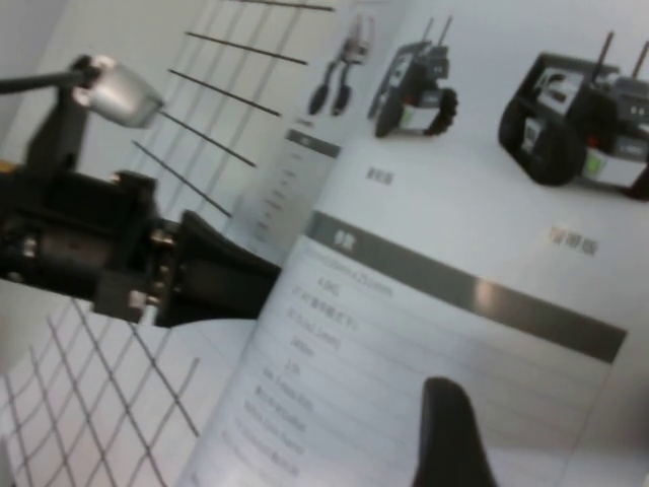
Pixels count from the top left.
**Question:** Tell me the distance from the camera to the point at [77, 392].
**Answer:** ~53.3 centimetres.

**Question:** what depth is the point at [290, 179] at
**Answer:** ~41.6 centimetres.

**Question:** Let me know the depth of the point at [92, 39].
**Answer:** ~69.9 centimetres.

**Question:** Where along the depth axis is the point at [41, 292], counting from the camera?
**Answer:** ~69.4 centimetres.

**Question:** How far into the scene is the point at [272, 41], counting from the camera?
**Answer:** ~52.2 centimetres.

